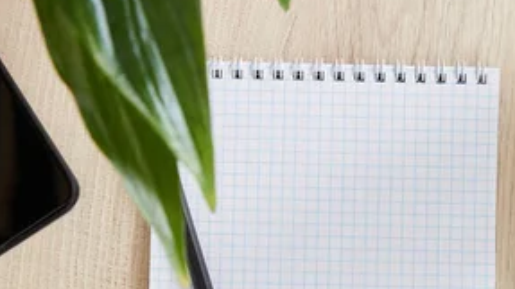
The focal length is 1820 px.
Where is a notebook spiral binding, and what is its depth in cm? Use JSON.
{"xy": [349, 72], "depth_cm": 79.9}
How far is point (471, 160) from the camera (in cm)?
79.8
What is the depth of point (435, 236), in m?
0.798
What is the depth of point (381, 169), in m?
0.801
